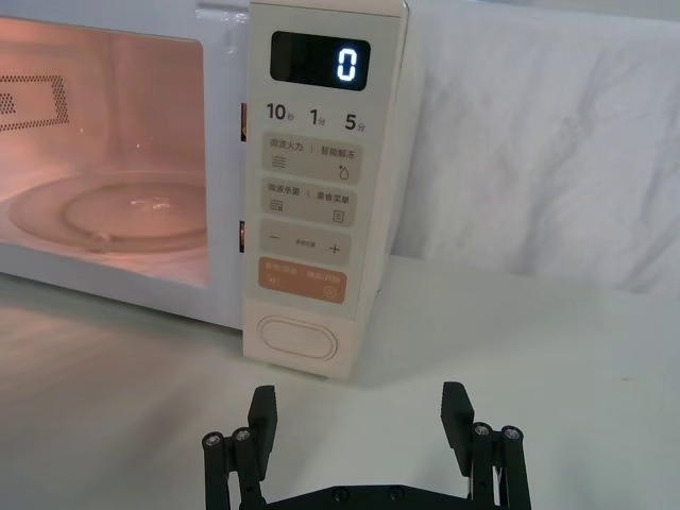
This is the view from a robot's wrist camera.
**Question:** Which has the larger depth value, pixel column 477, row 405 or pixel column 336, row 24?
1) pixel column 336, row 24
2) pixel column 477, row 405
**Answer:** 2

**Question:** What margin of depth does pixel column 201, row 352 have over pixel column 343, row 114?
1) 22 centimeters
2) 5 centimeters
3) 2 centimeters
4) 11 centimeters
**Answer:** 4

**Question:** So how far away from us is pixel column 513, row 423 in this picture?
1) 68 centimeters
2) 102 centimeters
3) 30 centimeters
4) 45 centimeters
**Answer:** 3

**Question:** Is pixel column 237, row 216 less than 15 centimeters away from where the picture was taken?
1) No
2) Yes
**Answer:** 1

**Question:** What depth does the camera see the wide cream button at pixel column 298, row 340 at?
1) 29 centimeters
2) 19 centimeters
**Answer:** 1

